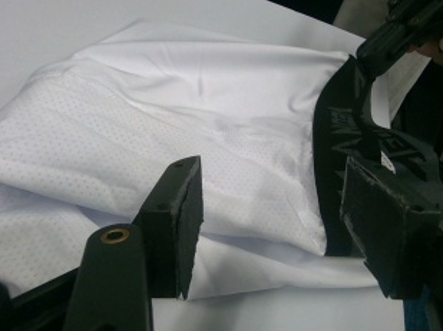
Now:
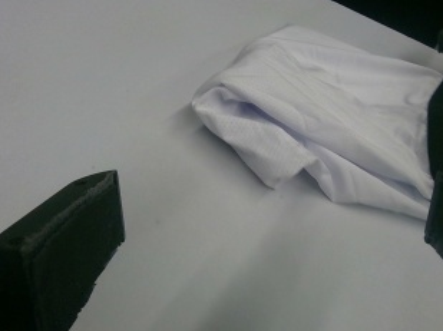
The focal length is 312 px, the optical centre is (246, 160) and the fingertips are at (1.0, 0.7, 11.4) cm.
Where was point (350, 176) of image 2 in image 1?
[202, 264]
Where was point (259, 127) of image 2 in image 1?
[35, 224]
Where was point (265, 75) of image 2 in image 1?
[41, 130]
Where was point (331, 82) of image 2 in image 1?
[182, 100]
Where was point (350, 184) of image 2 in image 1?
[203, 274]
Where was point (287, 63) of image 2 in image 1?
[96, 93]
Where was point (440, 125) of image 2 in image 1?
[327, 143]
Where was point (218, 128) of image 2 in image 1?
out of view
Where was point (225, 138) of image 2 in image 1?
out of view
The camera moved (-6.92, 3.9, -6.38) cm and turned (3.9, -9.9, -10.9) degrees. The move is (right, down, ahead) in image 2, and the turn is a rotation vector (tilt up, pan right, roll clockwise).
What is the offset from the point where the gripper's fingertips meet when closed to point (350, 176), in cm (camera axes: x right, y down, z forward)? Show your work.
Same point in image 1: (202, 264)
Lens distortion: small
Without the rotation = (202, 264) rotated by (-3.9, 9.9, 10.9) degrees = (234, 281)
Shift in x = 234 - 350 = -116 px
Pixels from centre = 234 - 246 = -12 px
Depth = (focal length · move right - pixels from centre · move ahead) / shift = (312 · (-6.92) - (-12) · (-6.38)) / (-116) = (-2159.04 - 76.56) / (-116) = -2235.6 / (-116) = 19.3 cm
Right of the camera = (x - centre x) · depth / focal length = (350 - 246) · 19.3 / 312 = 6.4 cm
Down from the camera = (y - centre y) · depth / focal length = (176 - 160) · 19.3 / 312 = 1.0 cm
Offset = (right, down, depth) - fingertips = (6.4, 1.0, 19.3) - (1.0, 0.7, 11.4) = (5.4, 0.3, 7.9) cm
Would closing now pinch that exact spot? no
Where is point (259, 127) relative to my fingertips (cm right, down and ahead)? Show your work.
Same point in image 1: (35, 224)
Lens distortion: small
Without the rotation = (35, 224) rotated by (-3.9, 9.9, 10.9) degrees = (95, 206)
Shift in x = 95 - 259 = -164 px
Pixels from centre = 95 - 246 = -151 px
Depth = (focal length · move right - pixels from centre · move ahead) / shift = (312 · (-6.92) - (-151) · (-6.38)) / (-164) = (-2159.04 - 963.38) / (-164) = -3122.42 / (-164) = 19.0 cm
Right of the camera = (x - centre x) · depth / focal length = (259 - 246) · 19.0 / 312 = 0.8 cm
Down from the camera = (y - centre y) · depth / focal length = (127 - 160) · 19.0 / 312 = -2.0 cm
Offset = (right, down, depth) - fingertips = (0.8, -2.0, 19.0) - (1.0, 0.7, 11.4) = (-0.2, -2.7, 7.6) cm
Would closing now pinch that exact spot? no
